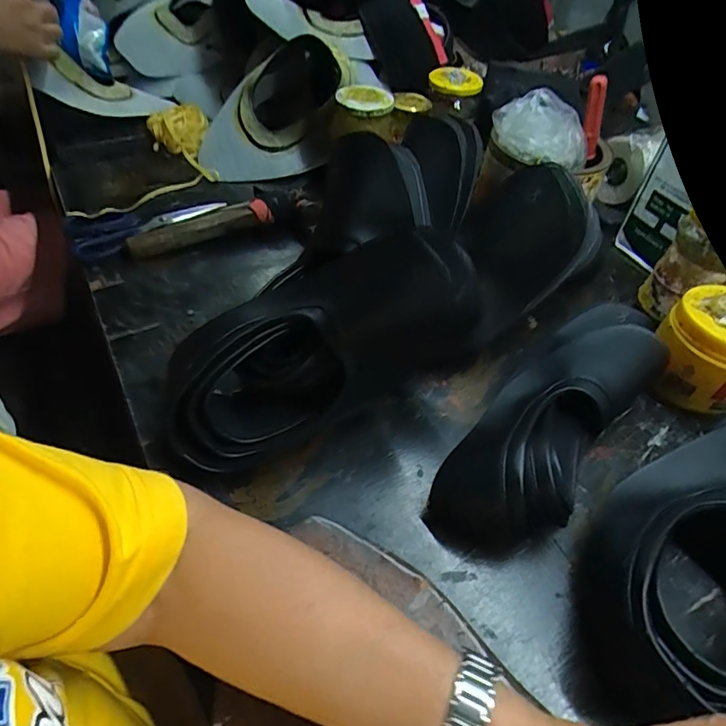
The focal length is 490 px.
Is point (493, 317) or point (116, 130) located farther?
point (116, 130)

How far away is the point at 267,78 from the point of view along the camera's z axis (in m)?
0.617

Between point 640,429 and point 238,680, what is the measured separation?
387 mm

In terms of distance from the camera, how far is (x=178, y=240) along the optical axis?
22.17 inches

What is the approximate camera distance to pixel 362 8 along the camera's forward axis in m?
0.595

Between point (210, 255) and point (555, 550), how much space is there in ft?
1.498

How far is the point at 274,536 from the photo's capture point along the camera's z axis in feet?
0.859

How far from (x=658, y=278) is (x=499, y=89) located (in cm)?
28.8

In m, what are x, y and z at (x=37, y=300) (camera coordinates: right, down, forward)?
(-0.492, -0.095, 0.747)

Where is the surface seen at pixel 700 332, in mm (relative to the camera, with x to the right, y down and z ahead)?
(288, -26, 422)

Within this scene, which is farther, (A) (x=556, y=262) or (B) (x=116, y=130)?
(B) (x=116, y=130)

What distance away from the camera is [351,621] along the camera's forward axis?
233mm

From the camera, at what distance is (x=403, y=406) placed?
1.482ft

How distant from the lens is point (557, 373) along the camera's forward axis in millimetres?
426

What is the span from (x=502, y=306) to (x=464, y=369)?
7.2 cm

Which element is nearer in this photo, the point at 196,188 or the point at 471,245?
the point at 471,245

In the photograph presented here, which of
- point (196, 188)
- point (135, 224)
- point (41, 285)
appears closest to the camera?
point (135, 224)

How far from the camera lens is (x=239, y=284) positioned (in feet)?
1.783

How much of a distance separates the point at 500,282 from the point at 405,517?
217mm

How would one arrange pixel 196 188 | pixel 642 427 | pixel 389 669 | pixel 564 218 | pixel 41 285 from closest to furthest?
1. pixel 389 669
2. pixel 564 218
3. pixel 642 427
4. pixel 196 188
5. pixel 41 285

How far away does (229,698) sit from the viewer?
282 millimetres

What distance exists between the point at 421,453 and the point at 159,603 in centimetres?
23.4

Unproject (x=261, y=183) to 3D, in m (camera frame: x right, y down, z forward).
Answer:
(-0.140, -0.248, 0.682)
